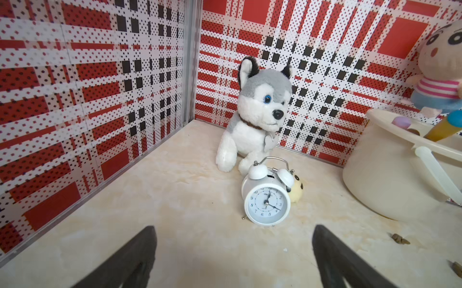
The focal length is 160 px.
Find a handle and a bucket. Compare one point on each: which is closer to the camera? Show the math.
Handle: pixel (422, 151), depth: about 26.8 cm
Bucket: pixel (403, 170), depth: about 30.5 cm
Comparison: 26.8 < 30.5
Closer: handle
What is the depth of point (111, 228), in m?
0.234
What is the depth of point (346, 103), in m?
0.487
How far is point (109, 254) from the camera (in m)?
0.209
